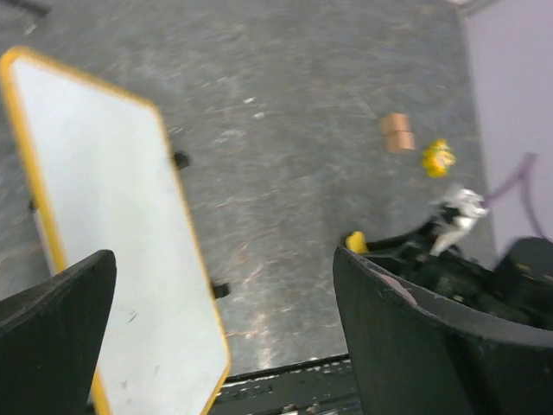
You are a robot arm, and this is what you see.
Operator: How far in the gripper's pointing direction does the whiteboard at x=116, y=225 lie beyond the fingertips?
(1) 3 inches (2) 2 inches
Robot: 1
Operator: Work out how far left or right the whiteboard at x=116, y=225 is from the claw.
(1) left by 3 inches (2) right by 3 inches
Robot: 1
